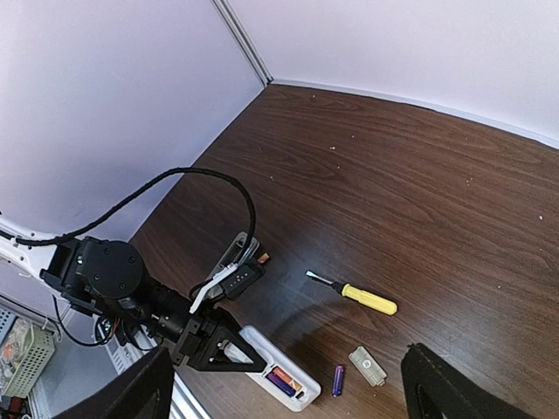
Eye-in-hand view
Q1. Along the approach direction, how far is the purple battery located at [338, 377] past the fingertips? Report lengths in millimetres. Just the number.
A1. 164

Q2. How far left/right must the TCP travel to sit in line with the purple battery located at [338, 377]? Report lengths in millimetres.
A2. right 71

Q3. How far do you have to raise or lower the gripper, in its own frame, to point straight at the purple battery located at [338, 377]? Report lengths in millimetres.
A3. down 259

